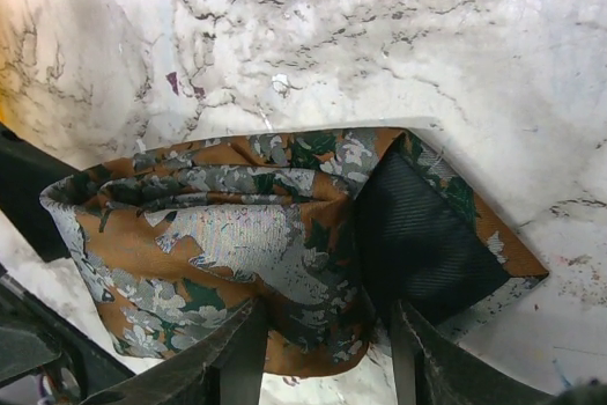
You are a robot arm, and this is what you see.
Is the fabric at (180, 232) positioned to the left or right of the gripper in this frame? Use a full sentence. In the photo, the fabric at (180, 232) is found to the left of the gripper.
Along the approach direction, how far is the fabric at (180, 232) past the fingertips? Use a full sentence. Along the tool axis, the fabric at (180, 232) sits beyond the tool tip by 11 millimeters.
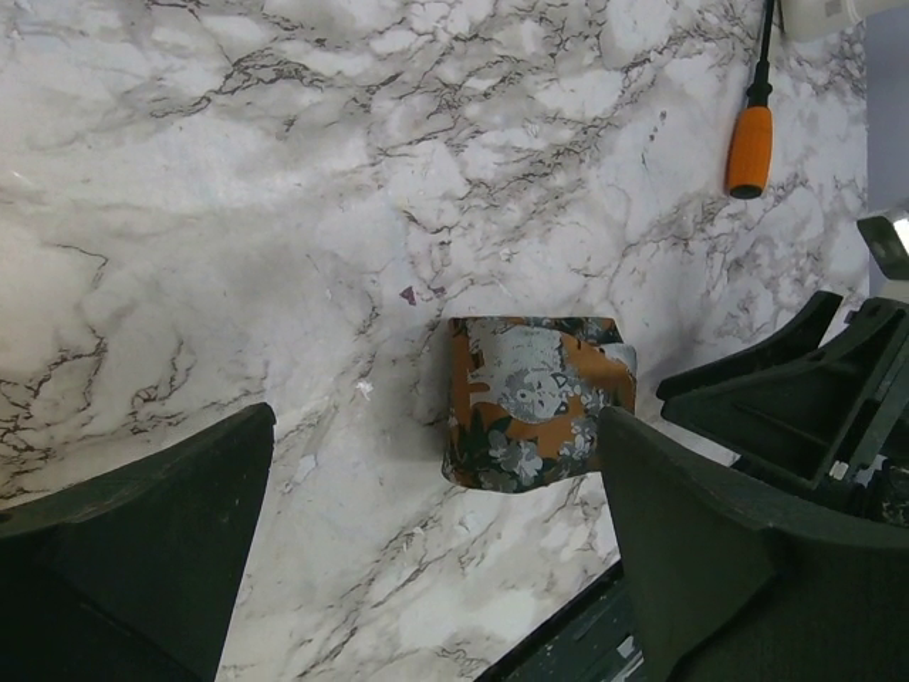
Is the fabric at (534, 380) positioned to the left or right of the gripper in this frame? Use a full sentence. In the photo, the fabric at (534, 380) is found to the right of the gripper.
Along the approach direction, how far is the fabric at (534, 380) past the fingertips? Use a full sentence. Along the tool axis, the fabric at (534, 380) sits beyond the tool tip by 52 millimeters.
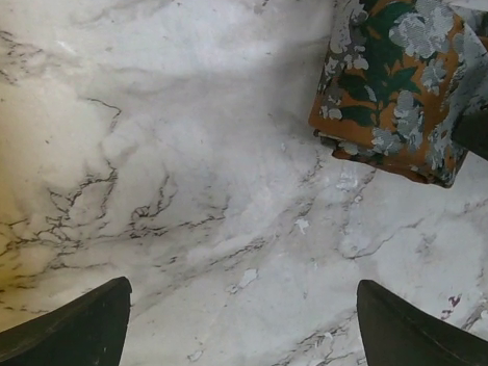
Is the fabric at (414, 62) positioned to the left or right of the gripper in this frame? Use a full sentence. In the photo, the fabric at (414, 62) is found to the right of the gripper.
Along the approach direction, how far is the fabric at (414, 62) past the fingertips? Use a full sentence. Along the tool axis, the fabric at (414, 62) sits beyond the tool tip by 68 millimeters.
